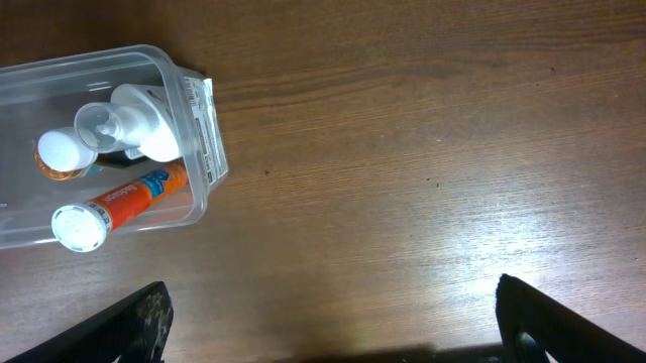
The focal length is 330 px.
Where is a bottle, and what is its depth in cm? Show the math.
Pixel: (124, 124)
Opposite edges: (76, 116), (173, 125)
Size in the image = sqrt((173 - 76)^2 + (125 - 116)^2) = 97 px
Actual size ≈ 6.0 cm
Distance = focal length * actual size / size in the image = 330 * 6.0 / 97 = 20.4 cm
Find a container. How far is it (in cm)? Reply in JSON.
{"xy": [88, 84], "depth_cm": 32.7}
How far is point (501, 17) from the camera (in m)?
0.29
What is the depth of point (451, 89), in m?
0.31
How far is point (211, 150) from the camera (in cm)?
30.5
